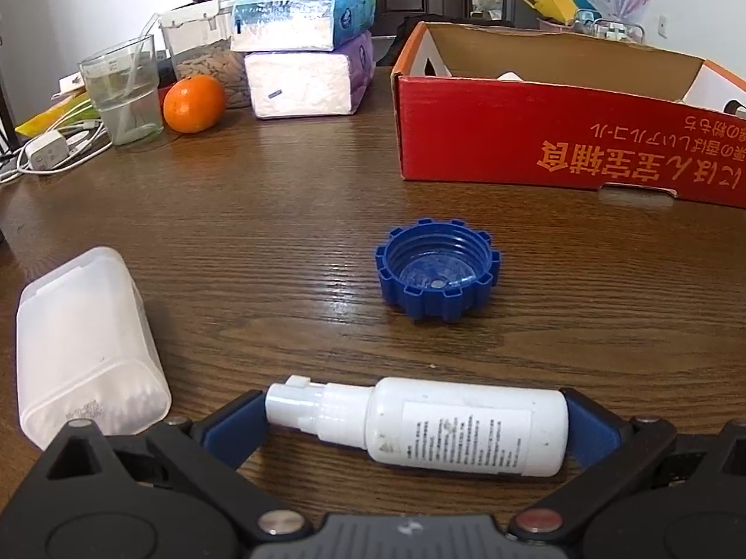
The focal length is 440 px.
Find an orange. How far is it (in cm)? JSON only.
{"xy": [193, 104], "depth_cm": 35.3}
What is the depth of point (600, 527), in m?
0.06
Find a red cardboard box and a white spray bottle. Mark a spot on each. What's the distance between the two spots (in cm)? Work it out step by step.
Red cardboard box: pixel (592, 139), depth ≈ 24.6 cm
White spray bottle: pixel (444, 425), depth ≈ 12.0 cm
Gap in the image plane ≈ 16.4 cm
Depth gap = 24.6 - 12.0 = 12.6 cm
Distance = √(gap in the image plane² + depth gap²) = √(16.4² + 12.6²) = 20.7 cm
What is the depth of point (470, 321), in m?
0.19
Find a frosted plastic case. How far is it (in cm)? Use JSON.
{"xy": [83, 345], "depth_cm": 13.5}
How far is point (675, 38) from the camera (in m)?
1.27
